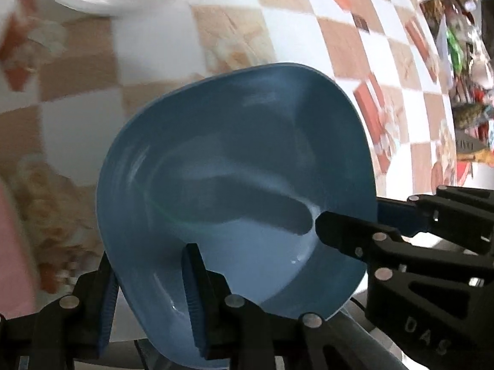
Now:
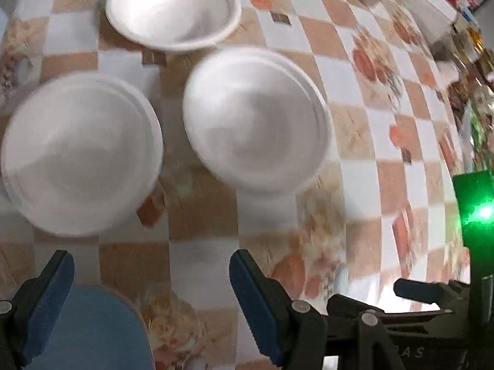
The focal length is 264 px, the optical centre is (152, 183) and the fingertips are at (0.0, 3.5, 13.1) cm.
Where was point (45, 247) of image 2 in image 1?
out of view
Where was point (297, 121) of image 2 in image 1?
out of view
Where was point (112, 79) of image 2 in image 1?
out of view
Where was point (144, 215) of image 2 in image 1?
[13, 80]
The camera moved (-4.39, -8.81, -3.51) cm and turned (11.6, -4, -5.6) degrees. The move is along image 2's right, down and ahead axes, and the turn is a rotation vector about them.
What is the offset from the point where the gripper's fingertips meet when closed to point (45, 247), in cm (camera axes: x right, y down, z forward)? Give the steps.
In image 1: out of view, so can't triangulate
Depth by eye ≈ 23.0 cm
Right of the camera ≈ -10.1 cm
Down from the camera ≈ 6.1 cm
Offset = (right, down, depth) − fingertips = (-10.1, 6.1, 23.0) − (0.0, 3.5, 13.1) = (-10.1, 2.6, 9.9) cm
Would the fingertips close on that exact spot? no
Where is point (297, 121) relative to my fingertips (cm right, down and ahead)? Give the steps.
In image 1: out of view, so can't triangulate
Depth by eye ≈ 22.1 cm
Right of the camera ≈ 14.0 cm
Down from the camera ≈ -6.0 cm
Offset = (right, down, depth) − fingertips = (14.0, -6.0, 22.1) − (0.0, 3.5, 13.1) = (14.0, -9.5, 9.0) cm
Would the fingertips close on that exact spot? no
